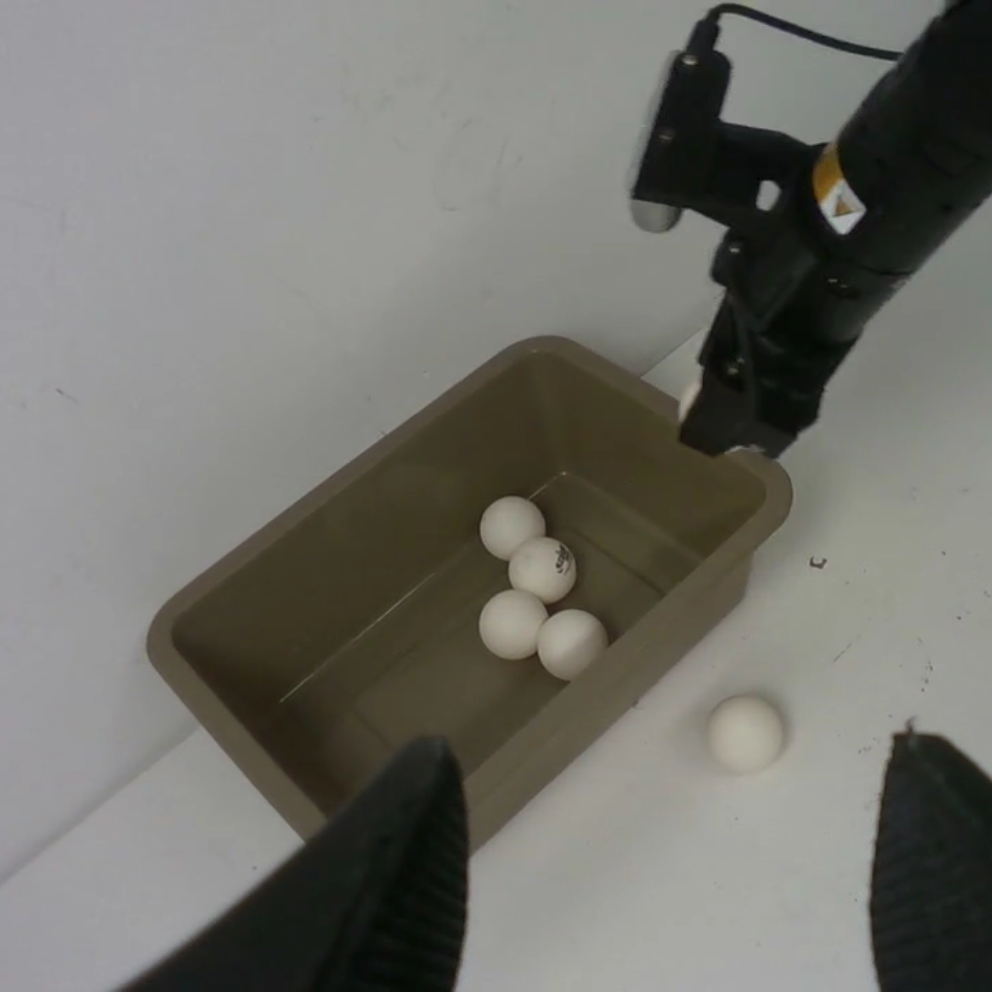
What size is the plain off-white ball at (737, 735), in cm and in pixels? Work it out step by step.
Physical size: about 3.9 cm
Opposite edges: (707, 735), (784, 735)
Size in the image = 784 - 707 = 77 px
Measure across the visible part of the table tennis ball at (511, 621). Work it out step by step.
Physical size: about 3.8 cm
Opposite edges: (500, 656), (521, 592)
Size in the image = sqrt((521 - 500)^2 + (656 - 592)^2) = 67 px
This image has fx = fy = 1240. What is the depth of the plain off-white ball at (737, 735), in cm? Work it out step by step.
Distance = focal length * physical size / size in the image = 1240 * 3.9 / 77 = 62.8 cm
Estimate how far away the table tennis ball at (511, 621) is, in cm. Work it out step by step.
Distance = focal length * physical size / size in the image = 1240 * 3.8 / 67 = 70.3 cm
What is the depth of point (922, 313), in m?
0.854
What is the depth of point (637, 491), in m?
0.764
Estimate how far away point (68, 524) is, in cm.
61.3
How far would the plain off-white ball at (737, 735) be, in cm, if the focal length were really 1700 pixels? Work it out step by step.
Distance = focal length * physical size / size in the image = 1700 * 3.9 / 77 = 86.1 cm
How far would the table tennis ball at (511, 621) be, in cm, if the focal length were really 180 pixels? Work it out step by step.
Distance = focal length * physical size / size in the image = 180 * 3.8 / 67 = 10.2 cm
